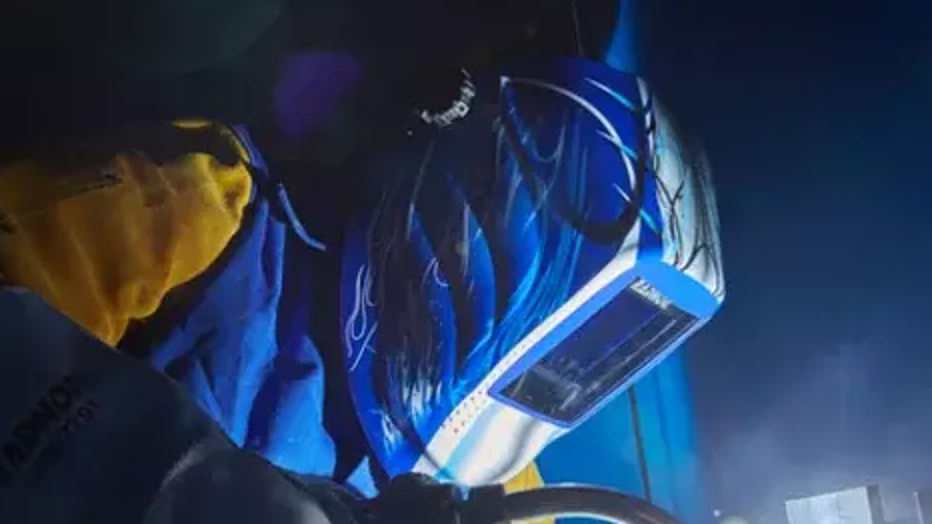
Hey, how wide's the blue welding helmet at 525,269 in cm?
Answer:
around 24.5 cm
the depth at the blue welding helmet at 525,269 in cm?
Answer:
around 93.3 cm
